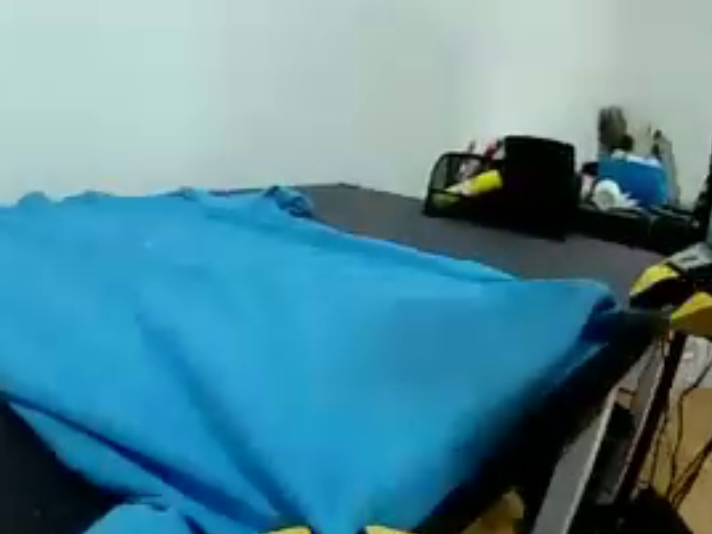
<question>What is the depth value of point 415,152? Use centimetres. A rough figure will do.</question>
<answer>about 128 cm</answer>
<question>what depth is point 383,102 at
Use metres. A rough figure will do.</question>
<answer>about 1.15 m</answer>
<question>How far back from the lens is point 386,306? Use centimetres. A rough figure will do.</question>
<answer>about 34 cm</answer>
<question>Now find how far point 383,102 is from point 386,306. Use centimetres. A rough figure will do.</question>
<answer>about 90 cm</answer>
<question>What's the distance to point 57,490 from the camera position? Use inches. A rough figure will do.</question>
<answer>about 7 in</answer>
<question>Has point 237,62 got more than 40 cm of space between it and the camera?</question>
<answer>yes</answer>
